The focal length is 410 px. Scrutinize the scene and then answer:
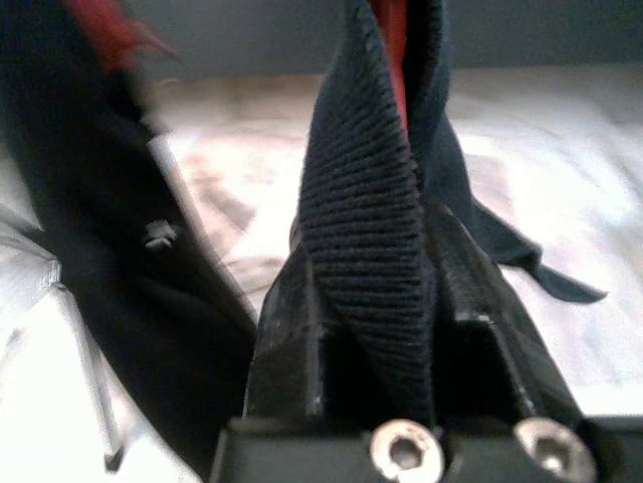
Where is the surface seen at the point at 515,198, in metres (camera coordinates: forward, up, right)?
(0.962, 0.087, 0.465)

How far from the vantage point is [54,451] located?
0.755 m

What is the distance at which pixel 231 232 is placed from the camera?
104.3 cm

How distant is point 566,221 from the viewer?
2.966ft

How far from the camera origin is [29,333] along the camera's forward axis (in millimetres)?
931

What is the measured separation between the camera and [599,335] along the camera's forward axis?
0.758 metres

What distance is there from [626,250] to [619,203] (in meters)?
0.127

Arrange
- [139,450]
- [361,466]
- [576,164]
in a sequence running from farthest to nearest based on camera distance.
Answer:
[576,164] → [139,450] → [361,466]

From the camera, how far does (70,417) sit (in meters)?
0.789

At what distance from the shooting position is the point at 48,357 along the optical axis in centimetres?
88.3

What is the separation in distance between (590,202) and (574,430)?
1.046 meters

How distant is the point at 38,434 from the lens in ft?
2.559

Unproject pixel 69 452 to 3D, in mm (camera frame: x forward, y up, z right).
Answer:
(749, -405, -470)

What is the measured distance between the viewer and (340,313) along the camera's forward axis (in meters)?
0.062

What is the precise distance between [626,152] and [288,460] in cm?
123.2

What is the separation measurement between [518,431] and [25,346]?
1122mm

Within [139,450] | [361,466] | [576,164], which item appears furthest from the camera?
[576,164]

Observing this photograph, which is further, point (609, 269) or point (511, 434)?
point (609, 269)

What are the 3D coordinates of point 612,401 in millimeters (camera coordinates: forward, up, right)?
(689, -286, 500)

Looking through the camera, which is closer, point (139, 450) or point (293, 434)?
point (293, 434)

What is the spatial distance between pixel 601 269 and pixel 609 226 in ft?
0.380

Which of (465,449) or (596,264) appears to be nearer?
(465,449)

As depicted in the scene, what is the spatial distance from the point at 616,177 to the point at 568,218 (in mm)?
181
